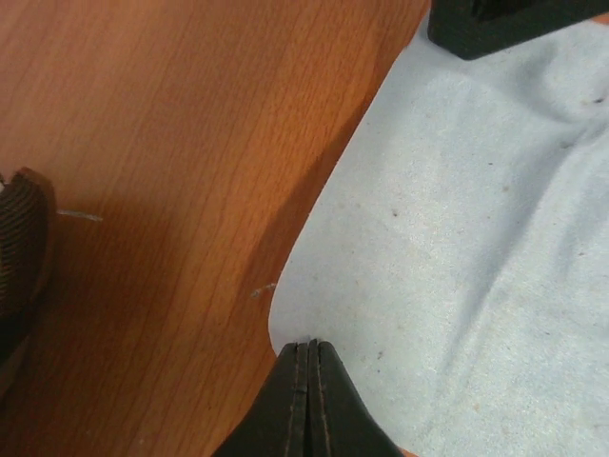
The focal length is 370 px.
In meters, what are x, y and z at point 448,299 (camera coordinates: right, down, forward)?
(0.045, 0.021, 0.113)

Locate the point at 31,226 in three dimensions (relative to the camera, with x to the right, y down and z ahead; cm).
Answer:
(-7.3, -0.1, 10.0)

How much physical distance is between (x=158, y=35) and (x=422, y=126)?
109 mm

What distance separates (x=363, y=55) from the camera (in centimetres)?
13.2

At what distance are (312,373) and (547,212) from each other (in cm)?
8.5

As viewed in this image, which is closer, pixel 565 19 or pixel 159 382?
pixel 565 19

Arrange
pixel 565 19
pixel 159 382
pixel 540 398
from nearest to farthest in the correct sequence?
pixel 565 19, pixel 540 398, pixel 159 382

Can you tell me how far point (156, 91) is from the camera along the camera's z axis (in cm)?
14.4

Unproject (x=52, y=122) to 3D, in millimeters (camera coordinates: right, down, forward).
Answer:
(-101, -44, 150)

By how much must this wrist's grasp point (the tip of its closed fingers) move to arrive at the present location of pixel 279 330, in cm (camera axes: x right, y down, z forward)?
(-0.9, -0.1, 2.9)

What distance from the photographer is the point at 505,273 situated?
111mm

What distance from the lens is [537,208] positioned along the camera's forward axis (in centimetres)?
11.1

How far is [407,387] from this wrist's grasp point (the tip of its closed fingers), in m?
0.04

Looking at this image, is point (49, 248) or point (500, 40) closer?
point (500, 40)

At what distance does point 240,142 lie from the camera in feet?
0.45

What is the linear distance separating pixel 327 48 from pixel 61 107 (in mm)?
110

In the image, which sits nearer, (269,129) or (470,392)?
(470,392)

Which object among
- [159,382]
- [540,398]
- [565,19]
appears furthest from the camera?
[159,382]

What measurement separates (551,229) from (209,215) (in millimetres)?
110

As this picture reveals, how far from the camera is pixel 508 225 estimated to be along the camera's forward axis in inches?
4.41

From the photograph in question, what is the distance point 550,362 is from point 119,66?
18.3 cm

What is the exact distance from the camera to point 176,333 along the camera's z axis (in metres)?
0.13

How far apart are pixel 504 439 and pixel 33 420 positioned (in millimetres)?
161

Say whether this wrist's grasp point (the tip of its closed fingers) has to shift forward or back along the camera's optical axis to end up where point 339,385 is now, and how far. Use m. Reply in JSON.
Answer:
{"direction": "back", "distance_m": 0.025}

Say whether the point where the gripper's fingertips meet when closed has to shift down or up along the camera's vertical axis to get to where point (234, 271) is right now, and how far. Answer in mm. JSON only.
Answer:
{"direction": "up", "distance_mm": 20}

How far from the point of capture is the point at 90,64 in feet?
0.49

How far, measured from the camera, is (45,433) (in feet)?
0.45
